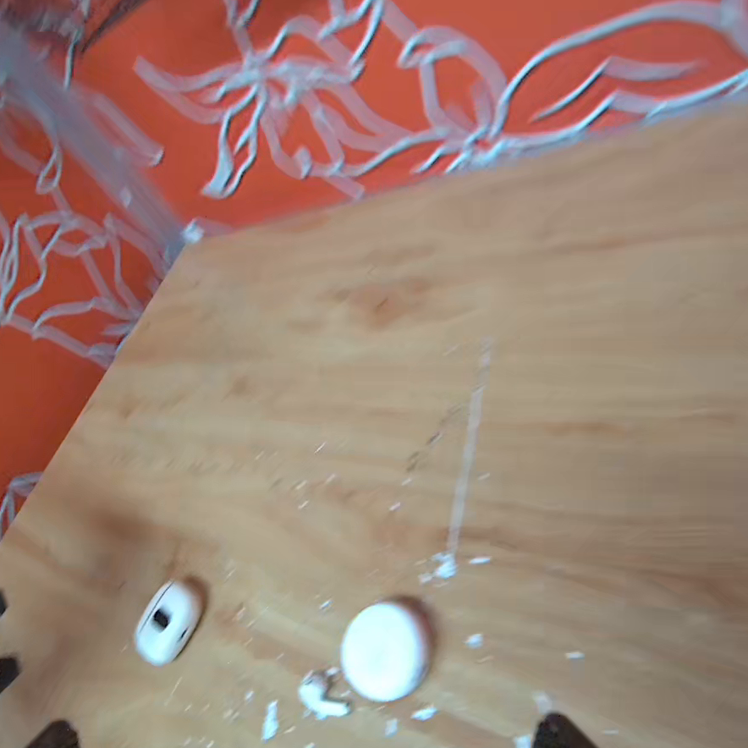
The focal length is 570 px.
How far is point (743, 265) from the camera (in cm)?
33.4
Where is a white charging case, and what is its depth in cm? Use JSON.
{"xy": [172, 615], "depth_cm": 42.7}
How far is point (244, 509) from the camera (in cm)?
46.9
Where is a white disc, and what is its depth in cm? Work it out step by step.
Position in the image: (387, 636)
Endpoints: (341, 651), (429, 651)
Apparent size = 429 - 341 = 88 px
Actual size: about 5.0 cm
Distance = focal length * actual size / apparent size = 570 * 5.0 / 88 = 32.4 cm
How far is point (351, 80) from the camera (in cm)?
56.7
